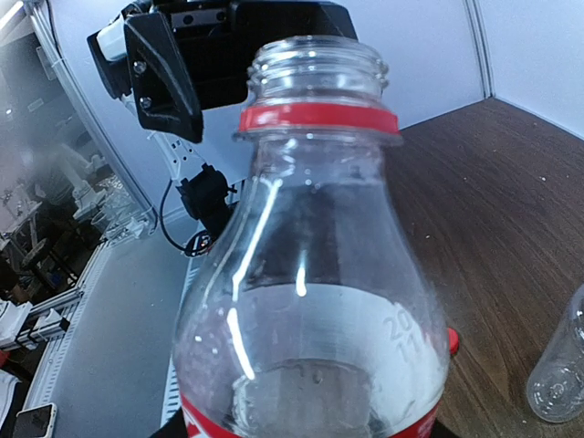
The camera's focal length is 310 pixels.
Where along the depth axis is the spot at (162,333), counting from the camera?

about 45.6 centimetres

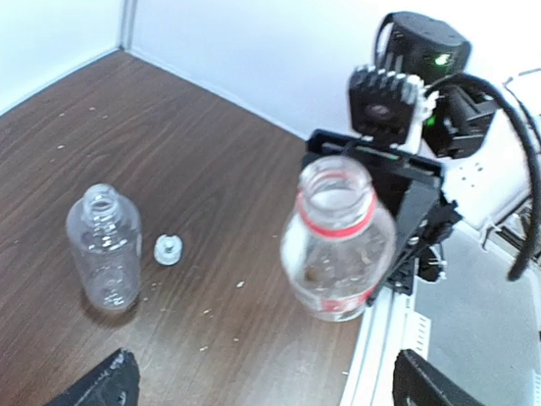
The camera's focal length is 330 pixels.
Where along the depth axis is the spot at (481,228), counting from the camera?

about 69.6 centimetres

